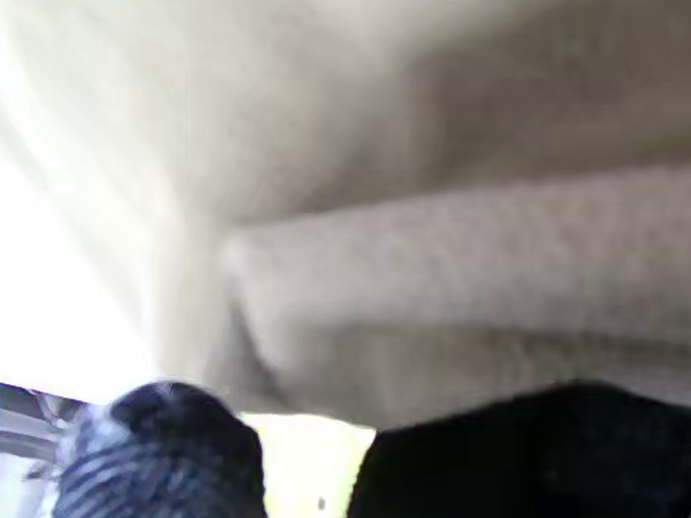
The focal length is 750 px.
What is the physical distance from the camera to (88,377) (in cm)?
52.4

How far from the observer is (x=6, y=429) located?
571mm

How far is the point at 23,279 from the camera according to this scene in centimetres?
38.7

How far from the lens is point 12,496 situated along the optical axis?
1.834 feet
